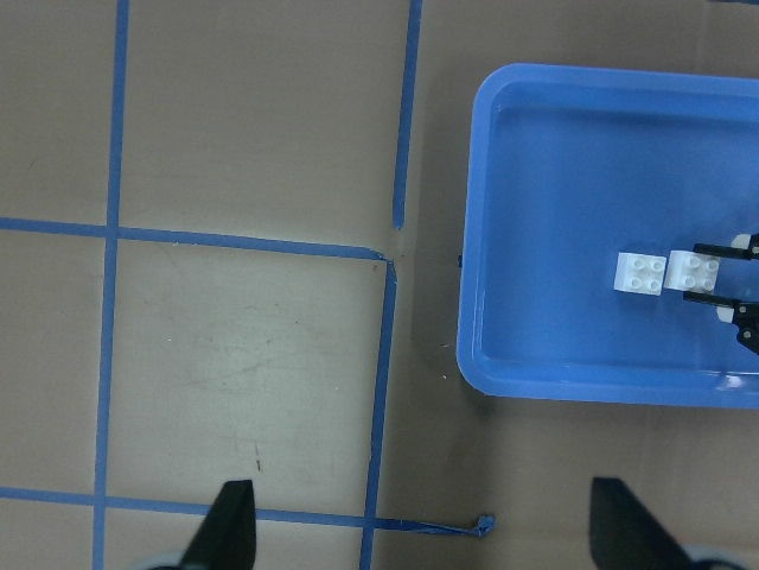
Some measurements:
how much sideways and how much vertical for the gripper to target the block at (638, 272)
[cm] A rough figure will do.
right by 20; up by 4
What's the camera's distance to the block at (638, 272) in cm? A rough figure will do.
46
